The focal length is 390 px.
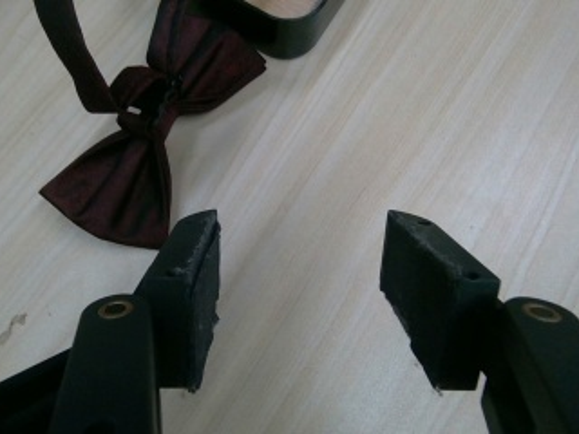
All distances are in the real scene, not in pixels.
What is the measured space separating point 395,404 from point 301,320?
53mm

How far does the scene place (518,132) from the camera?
203mm

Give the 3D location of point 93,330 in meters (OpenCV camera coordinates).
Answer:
(-0.032, 0.018, 0.061)

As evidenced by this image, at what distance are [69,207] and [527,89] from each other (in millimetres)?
233

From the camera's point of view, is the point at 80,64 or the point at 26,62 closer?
the point at 80,64

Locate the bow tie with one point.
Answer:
(147,136)

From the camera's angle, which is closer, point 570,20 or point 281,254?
point 281,254

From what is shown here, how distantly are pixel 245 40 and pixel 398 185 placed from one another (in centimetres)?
10.7

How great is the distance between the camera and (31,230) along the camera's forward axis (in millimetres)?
179

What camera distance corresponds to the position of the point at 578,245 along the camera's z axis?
0.628 ft

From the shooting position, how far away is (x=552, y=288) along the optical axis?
0.611 ft

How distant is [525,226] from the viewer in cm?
19.2

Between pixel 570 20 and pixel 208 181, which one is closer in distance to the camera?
pixel 208 181

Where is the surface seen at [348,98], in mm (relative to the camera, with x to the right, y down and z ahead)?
(30, -60, 202)

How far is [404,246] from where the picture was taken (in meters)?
0.09

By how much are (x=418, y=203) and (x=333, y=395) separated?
96mm

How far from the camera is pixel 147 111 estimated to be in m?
0.16

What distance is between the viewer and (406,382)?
17.4 centimetres
